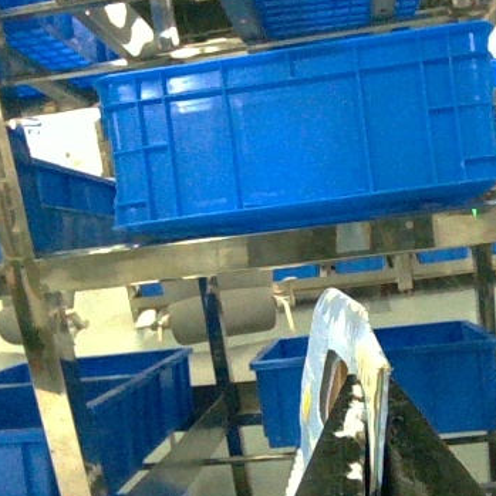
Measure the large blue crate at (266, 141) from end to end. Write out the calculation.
Actual size ≈ 38.6 cm
Edge pixels: (115, 163), (492, 109)
Apparent size = √((492 − 115)² + (163 − 109)²) = 381 px
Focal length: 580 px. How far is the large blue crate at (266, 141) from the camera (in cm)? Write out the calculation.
Distance from the camera = focal length × actual size / apparent size = 580 × 38.6 / 381 = 58.8 cm
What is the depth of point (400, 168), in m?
0.570
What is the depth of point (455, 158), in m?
0.569
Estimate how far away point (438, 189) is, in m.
0.563
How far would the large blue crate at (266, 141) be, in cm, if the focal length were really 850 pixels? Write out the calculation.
Distance from the camera = focal length × actual size / apparent size = 850 × 38.6 / 381 = 86.1 cm
